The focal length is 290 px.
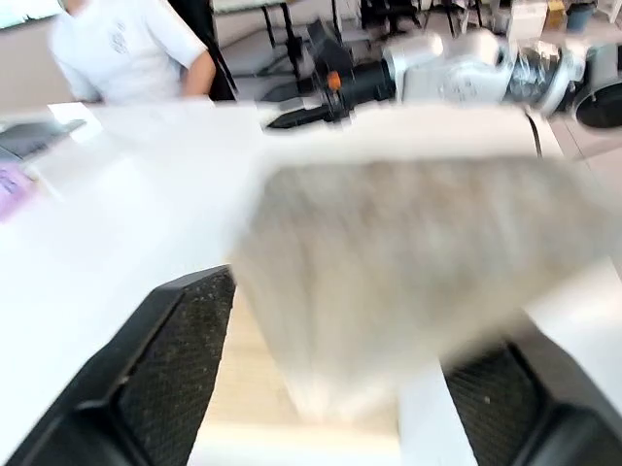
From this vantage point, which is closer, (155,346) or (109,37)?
(155,346)

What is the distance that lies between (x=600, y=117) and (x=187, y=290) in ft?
1.387

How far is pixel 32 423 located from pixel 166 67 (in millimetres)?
1162

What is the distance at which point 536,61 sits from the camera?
0.299m

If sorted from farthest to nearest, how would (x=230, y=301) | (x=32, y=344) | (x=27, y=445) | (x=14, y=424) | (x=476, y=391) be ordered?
(x=32, y=344)
(x=14, y=424)
(x=230, y=301)
(x=476, y=391)
(x=27, y=445)

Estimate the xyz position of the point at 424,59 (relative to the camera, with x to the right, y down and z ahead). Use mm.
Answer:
(108, -204, 314)

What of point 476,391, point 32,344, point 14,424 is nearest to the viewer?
point 476,391

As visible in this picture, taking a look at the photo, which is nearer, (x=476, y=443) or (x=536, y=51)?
(x=476, y=443)

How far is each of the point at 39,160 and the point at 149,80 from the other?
22.11 inches

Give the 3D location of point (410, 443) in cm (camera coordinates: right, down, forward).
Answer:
(6.0, 13.0, 20.2)

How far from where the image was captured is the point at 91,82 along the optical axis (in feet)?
3.575

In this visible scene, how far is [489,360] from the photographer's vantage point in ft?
0.209

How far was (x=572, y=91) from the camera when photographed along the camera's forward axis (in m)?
0.302

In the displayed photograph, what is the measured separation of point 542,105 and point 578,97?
3.2cm

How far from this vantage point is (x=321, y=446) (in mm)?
196

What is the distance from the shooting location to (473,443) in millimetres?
71

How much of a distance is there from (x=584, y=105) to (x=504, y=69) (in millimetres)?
91

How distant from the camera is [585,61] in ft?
0.965

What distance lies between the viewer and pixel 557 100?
308 millimetres

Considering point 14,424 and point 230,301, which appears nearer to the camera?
point 230,301

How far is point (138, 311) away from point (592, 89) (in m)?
0.423

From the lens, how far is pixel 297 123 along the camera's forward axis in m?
0.379

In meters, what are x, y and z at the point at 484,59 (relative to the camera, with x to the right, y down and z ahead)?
(0.164, -0.194, 0.298)
